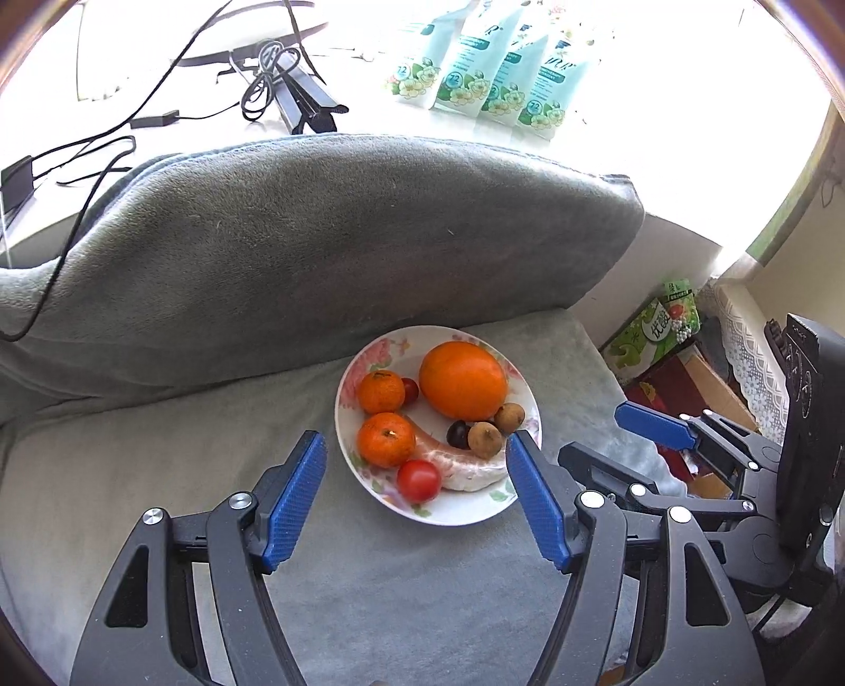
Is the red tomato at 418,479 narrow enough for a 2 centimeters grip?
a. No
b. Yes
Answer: a. No
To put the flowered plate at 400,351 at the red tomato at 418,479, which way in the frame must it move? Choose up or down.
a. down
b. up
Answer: a. down
